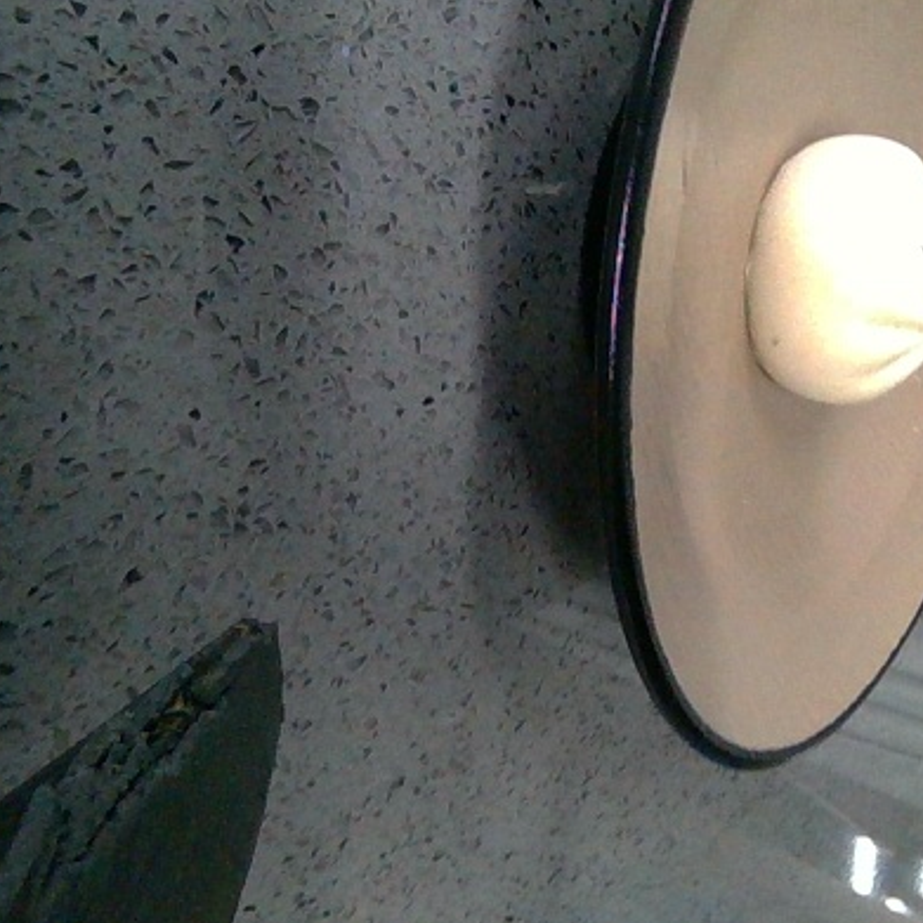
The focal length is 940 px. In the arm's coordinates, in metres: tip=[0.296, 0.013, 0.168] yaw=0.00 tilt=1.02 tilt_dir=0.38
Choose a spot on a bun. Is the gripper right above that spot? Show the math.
Bun: at (855, 267)
Where the gripper would land: (228, 533)
Gap right in the picture ≈ 0.106 m
Gap up in the picture ≈ 0.040 m
Picture right, in the arm's axes = (cos(yaw), sin(yaw)) = (cos(0.00), sin(0.00)) = (1.000, 0.000)
Picture up, in the arm's axes = (-sin(yaw), cos(yaw)) = (0.000, 1.000)
Move = gap right × picture right + gap up × picture up = 0.106 × (1.000, 0.000) + 0.040 × (0.000, 1.000) = (0.106, 0.040) m
Goal = tip + move = (0.296, 0.013) + (0.106, 0.040) = (0.402, 0.053) m
Distance to move = √(0.106² + 0.040²) = 0.113 m
Lined up (within 0.02 m)? 0.113 ≥ 0.02, so no
